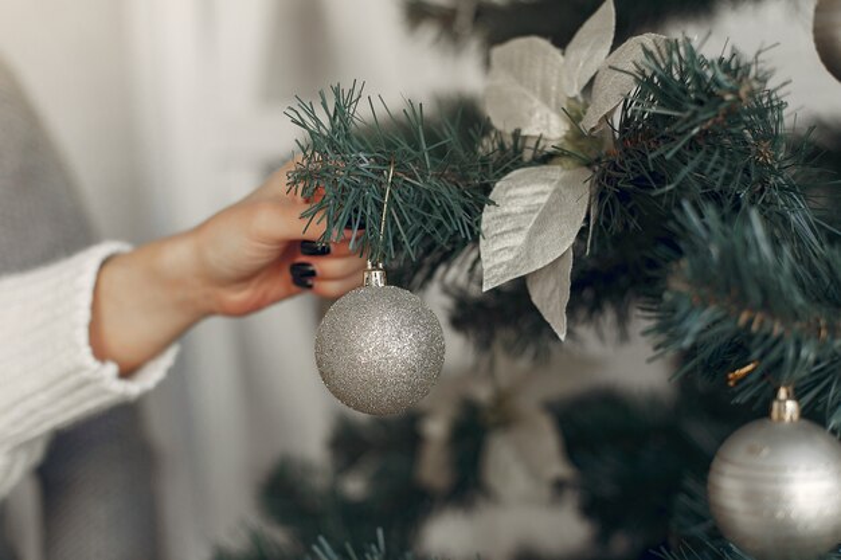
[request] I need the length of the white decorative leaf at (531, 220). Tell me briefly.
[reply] 2.8 inches end to end.
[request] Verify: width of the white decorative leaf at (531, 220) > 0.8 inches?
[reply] Yes
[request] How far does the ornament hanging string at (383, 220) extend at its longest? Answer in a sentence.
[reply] I'd guess 2.1 inches.
